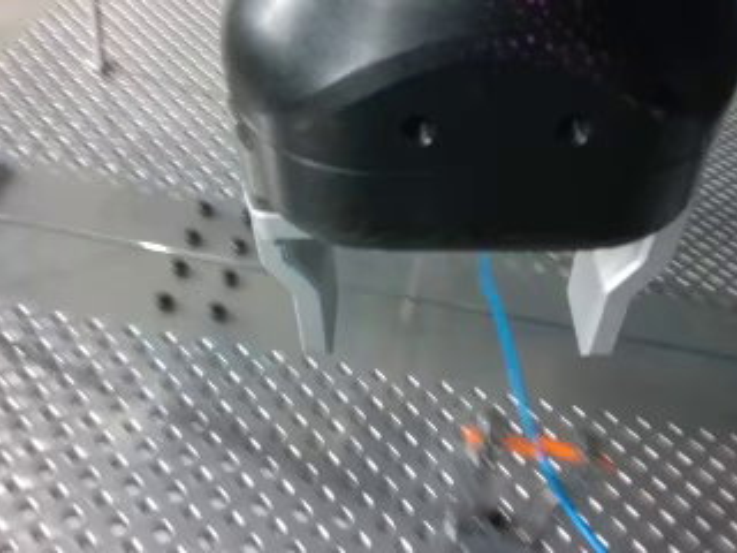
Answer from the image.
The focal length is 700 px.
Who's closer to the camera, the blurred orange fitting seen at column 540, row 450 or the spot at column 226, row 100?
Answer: blurred orange fitting seen at column 540, row 450
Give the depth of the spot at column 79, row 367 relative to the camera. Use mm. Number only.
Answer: 379
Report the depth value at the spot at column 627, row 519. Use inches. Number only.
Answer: 14
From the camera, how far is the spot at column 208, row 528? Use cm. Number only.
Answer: 32
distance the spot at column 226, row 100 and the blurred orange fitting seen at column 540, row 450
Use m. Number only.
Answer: 0.38
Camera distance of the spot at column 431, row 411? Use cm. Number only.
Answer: 39
